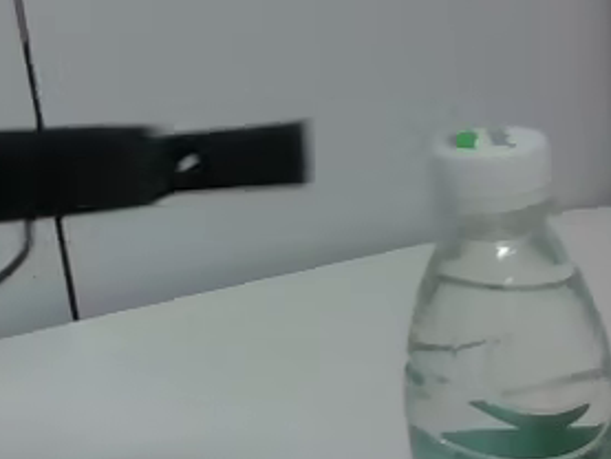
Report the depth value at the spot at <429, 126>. Looking through the camera, the spot at <429, 126> is about 32.7 inches away.
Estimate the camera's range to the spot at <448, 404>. The estimated depth of the spot at <448, 404> from the camera is 14.9 inches.
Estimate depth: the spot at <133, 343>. The image puts the spot at <133, 343> at a depth of 29.2 inches.
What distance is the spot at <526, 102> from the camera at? The z-distance from the camera to the spot at <526, 102> is 33.1 inches.
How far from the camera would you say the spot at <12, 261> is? The distance between the lens and the spot at <12, 261> is 30.6 inches.
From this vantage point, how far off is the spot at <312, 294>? The camera sees the spot at <312, 294> at a depth of 30.9 inches.
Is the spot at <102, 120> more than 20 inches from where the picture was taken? yes
